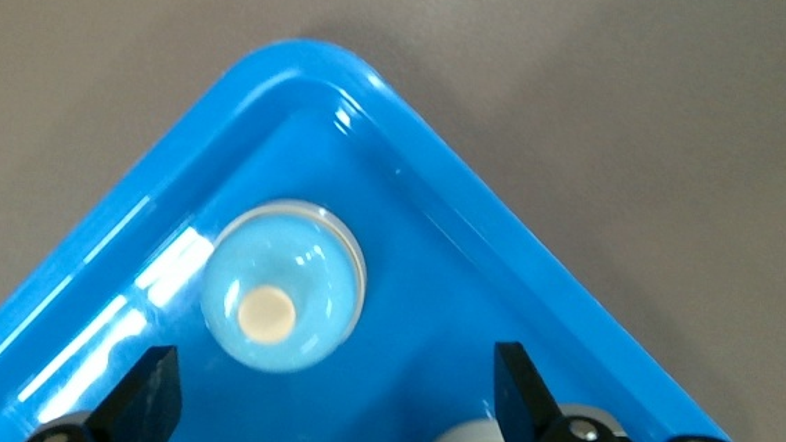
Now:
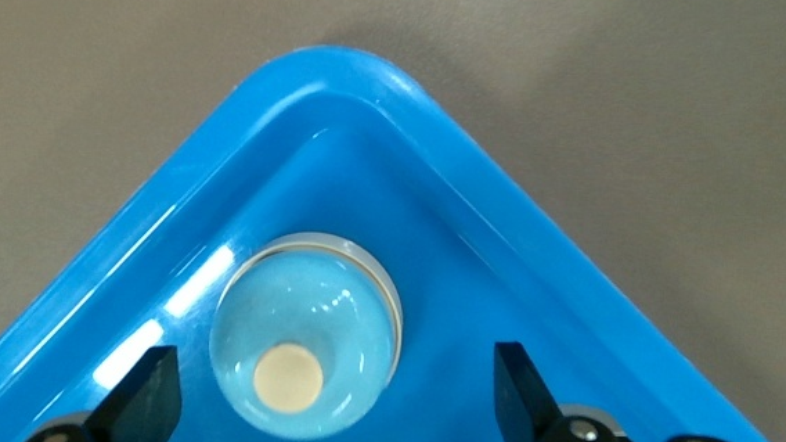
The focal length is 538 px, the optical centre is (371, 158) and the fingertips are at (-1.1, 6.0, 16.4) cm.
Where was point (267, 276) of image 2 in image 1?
[251, 233]
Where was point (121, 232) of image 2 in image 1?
[122, 198]
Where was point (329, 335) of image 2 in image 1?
[302, 283]
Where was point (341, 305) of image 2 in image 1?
[313, 259]
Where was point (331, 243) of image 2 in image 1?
[307, 208]
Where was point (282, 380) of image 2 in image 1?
[262, 315]
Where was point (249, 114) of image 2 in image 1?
[235, 96]
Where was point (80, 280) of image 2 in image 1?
[85, 241]
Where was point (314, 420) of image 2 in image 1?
[287, 352]
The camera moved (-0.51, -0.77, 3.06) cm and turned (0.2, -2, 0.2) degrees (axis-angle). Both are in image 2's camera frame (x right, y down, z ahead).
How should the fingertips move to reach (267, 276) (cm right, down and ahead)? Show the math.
In image 1: (251, 233)
Lens distortion: small
Without the rotation = (251, 233) rotated by (-0.2, 2, -0.2) degrees = (271, 235)
Parallax in y = 235 - 276 = -41 px
Pixels from centre = 235 - 158 = 77 px
Depth = (focal length · move down - pixels from centre · move ahead) / parallax = (538 · (-0.77) - 77 · 3.06) / (-41) = (-414.26 - 235.62) / (-41) = -649.88 / (-41) = 15.9 cm
Right of the camera = (x - centre x) · depth / focal length = (267 - 371) · 15.9 / 538 = -3.1 cm
Down from the camera = (y - centre y) · depth / focal length = (276 - 158) · 15.9 / 538 = 3.5 cm
Offset = (right, down, depth) - fingertips = (-3.1, 3.5, 15.9) - (-1.1, 6.0, 16.4) = (-2.0, -2.5, -0.5) cm
Between the fingers? no
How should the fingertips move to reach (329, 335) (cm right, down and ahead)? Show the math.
In image 1: (302, 283)
Lens distortion: small
Without the rotation = (302, 283) rotated by (-0.2, 2, -0.2) degrees = (321, 285)
Parallax in y = 285 - 335 = -50 px
Pixels from centre = 285 - 158 = 127 px
Depth = (focal length · move down - pixels from centre · move ahead) / parallax = (538 · (-0.77) - 127 · 3.06) / (-50) = (-414.26 - 388.62) / (-50) = -802.88 / (-50) = 16.1 cm
Right of the camera = (x - centre x) · depth / focal length = (329 - 371) · 16.1 / 538 = -1.3 cm
Down from the camera = (y - centre y) · depth / focal length = (335 - 158) · 16.1 / 538 = 5.3 cm
Offset = (right, down, depth) - fingertips = (-1.3, 5.3, 16.1) - (-1.1, 6.0, 16.4) = (-0.2, -0.7, -0.3) cm
Between the fingers? yes
